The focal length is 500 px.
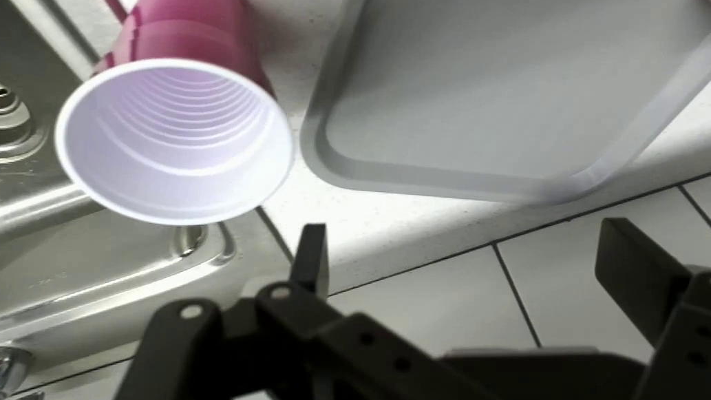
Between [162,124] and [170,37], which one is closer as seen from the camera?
[170,37]

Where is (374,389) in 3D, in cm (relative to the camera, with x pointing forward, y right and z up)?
(8.2, 0.3, -3.1)

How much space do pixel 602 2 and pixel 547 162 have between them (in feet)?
0.51

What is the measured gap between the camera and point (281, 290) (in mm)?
115

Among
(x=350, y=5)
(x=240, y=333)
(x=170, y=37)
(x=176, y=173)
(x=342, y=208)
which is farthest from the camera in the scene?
(x=342, y=208)

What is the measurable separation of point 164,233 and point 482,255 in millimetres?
319

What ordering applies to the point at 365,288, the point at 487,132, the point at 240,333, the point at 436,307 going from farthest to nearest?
1. the point at 365,288
2. the point at 436,307
3. the point at 487,132
4. the point at 240,333

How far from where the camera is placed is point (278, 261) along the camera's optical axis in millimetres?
482

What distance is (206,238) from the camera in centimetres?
45.0

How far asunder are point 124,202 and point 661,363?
0.708ft

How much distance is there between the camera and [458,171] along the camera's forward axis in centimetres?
43.4

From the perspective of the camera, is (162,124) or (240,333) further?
(162,124)

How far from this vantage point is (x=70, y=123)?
195 millimetres

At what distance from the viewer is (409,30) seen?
31.9 centimetres

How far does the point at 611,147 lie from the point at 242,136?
1.142 feet

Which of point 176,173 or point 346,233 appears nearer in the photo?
point 176,173

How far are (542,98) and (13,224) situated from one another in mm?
529

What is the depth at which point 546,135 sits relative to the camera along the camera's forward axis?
1.380 ft

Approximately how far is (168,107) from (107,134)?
0.124 feet

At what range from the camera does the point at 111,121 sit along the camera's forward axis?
0.737ft

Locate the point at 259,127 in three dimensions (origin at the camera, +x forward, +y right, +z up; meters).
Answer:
(0.243, -0.046, 0.035)

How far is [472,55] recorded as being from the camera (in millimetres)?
343

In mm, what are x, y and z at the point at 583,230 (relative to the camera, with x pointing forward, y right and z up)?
(520, 238, -32)
